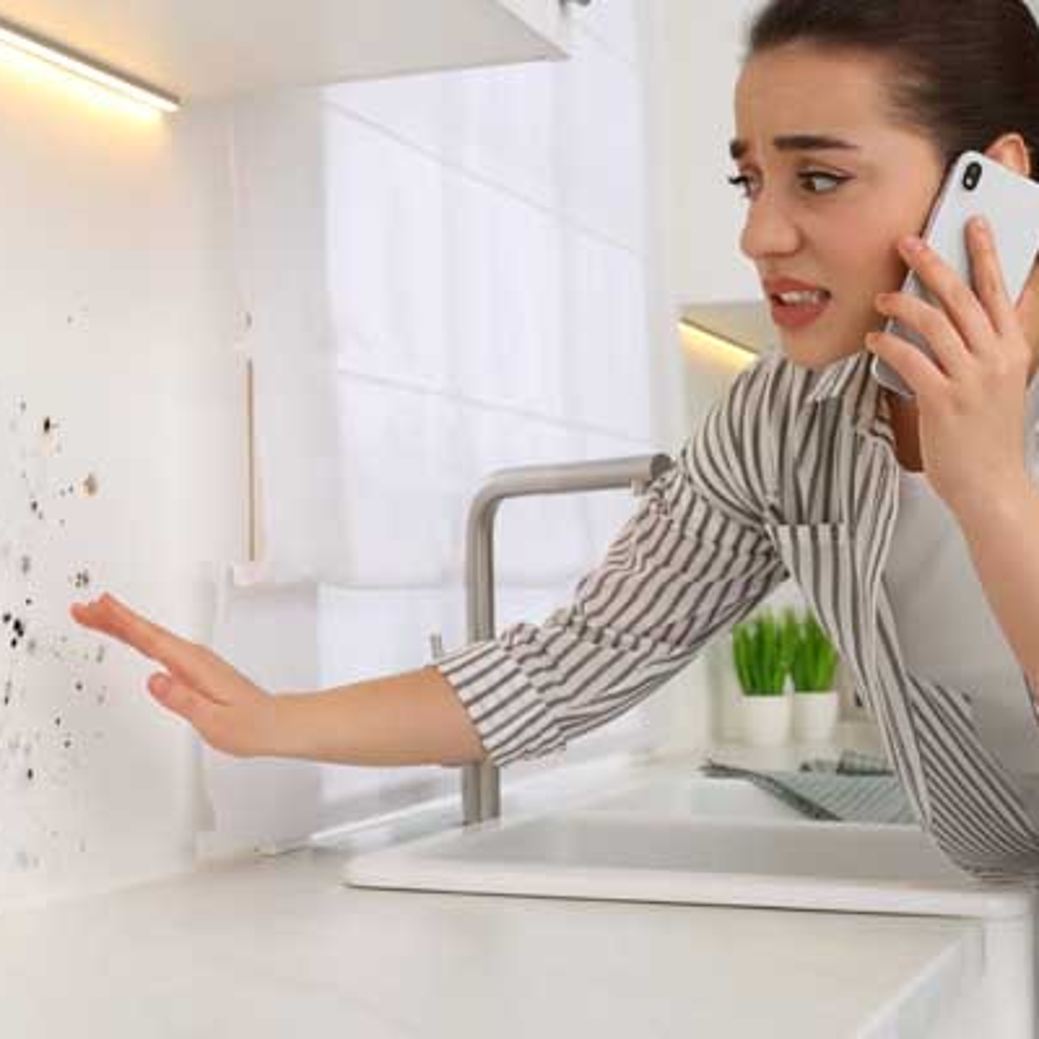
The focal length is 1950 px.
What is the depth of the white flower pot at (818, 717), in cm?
286.9
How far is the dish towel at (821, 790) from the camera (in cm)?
212.5
